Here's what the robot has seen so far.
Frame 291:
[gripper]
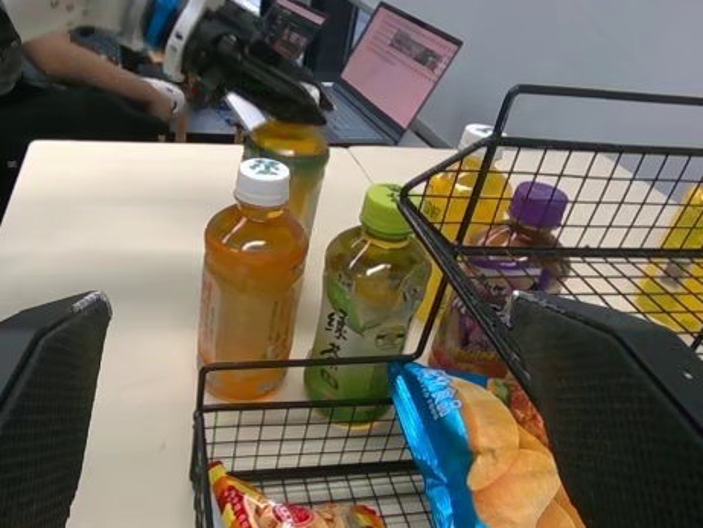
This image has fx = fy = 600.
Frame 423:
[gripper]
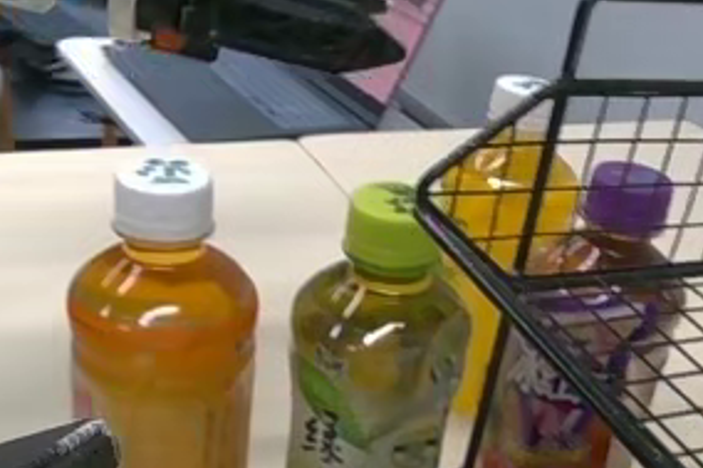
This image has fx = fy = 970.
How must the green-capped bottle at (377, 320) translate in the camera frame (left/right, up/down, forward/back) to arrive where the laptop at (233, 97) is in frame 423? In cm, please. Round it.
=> 17 cm to the left, 30 cm up, 83 cm forward
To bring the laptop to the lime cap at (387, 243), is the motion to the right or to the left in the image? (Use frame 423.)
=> Right
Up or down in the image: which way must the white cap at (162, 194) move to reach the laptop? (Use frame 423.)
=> Up
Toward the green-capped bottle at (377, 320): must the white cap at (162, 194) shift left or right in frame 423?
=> Right
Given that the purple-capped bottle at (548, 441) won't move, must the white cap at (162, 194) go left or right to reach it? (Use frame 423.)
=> Right
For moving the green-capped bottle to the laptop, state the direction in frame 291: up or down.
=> Up
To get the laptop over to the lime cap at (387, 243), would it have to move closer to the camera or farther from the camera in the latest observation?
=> Closer
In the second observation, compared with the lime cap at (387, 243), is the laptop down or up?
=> Up
